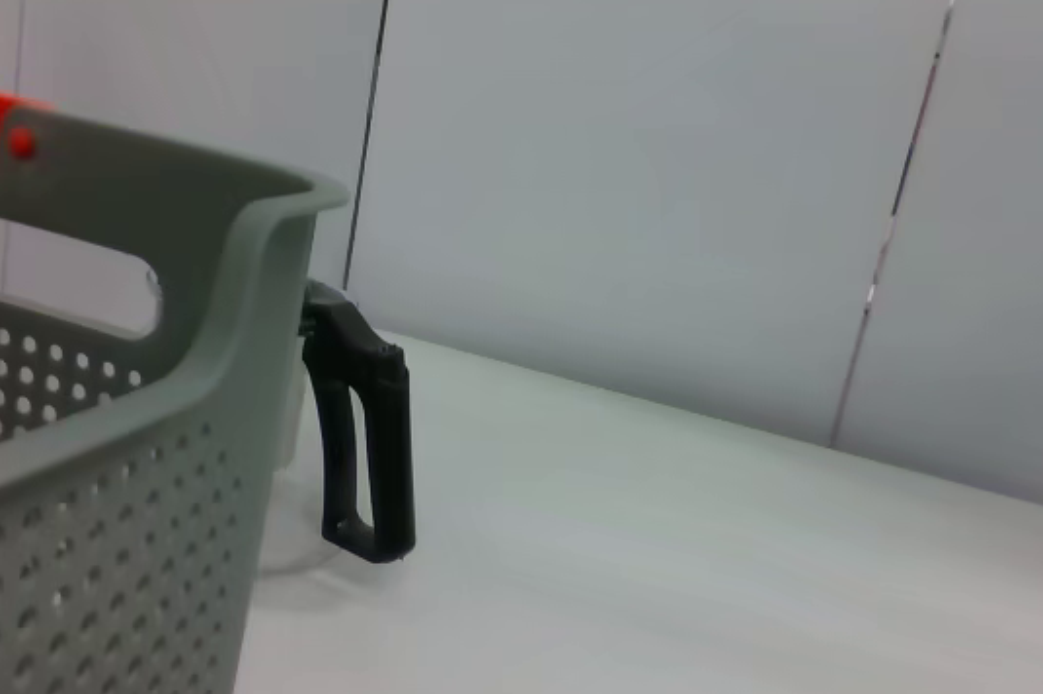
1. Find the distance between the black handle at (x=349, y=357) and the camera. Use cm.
47.4 cm
